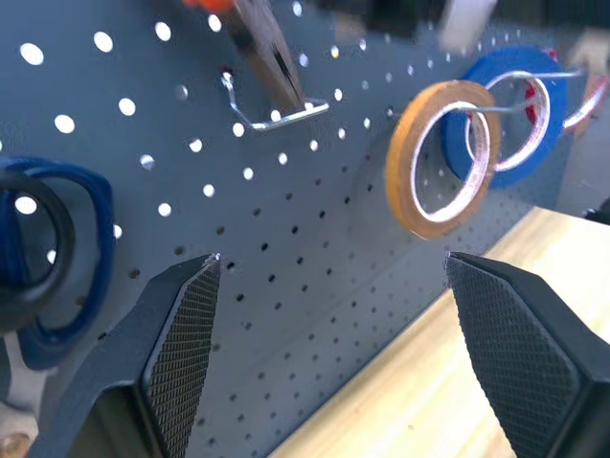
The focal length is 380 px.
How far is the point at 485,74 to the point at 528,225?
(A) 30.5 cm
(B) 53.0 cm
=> A
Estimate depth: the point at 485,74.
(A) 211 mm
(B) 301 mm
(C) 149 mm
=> B
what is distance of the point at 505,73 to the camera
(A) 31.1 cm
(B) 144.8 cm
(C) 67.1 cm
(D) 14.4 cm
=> A
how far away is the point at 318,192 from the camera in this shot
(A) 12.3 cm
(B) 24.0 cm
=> B
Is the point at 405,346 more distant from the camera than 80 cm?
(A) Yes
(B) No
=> B
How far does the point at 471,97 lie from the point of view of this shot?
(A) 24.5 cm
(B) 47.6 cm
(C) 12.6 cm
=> A
